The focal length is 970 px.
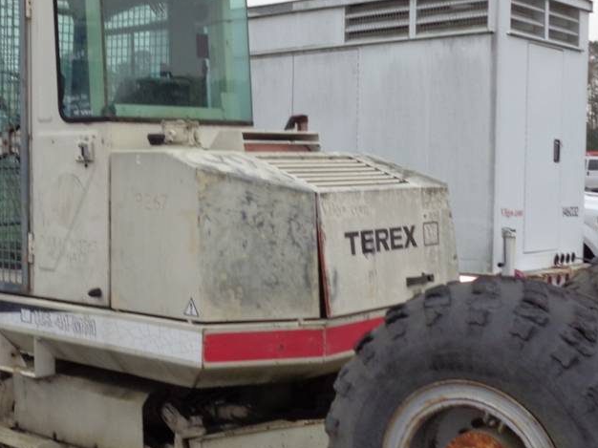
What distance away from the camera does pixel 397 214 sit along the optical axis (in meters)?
4.48

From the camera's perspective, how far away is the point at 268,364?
3970 millimetres

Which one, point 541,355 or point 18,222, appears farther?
point 18,222

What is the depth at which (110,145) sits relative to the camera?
13.9ft

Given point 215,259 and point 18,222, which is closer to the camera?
point 215,259

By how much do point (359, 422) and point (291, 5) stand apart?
808 centimetres

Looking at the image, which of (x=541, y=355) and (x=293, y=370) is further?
(x=293, y=370)

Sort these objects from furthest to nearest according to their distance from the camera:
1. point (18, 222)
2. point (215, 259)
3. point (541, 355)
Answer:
point (18, 222) → point (215, 259) → point (541, 355)

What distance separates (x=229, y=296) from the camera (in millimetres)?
3938

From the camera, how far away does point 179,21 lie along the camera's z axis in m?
4.57

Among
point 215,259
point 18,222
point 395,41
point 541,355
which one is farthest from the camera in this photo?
point 395,41

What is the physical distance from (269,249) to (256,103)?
734cm

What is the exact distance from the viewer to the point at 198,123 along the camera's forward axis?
177 inches

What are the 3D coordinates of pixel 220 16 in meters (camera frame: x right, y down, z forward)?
(-0.39, -1.03, 4.79)

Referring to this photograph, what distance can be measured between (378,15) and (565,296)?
24.1 ft

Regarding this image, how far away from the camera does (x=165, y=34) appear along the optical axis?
4527 mm

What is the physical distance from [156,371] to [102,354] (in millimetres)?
348

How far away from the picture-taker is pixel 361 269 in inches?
166

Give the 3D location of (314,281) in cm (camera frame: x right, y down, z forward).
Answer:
(6, 24, 402)

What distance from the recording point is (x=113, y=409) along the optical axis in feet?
14.9

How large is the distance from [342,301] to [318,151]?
1.30 m

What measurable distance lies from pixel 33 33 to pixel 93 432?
1.94 meters

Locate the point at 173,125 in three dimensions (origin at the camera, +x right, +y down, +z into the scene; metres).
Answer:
(-0.57, -0.44, 4.31)
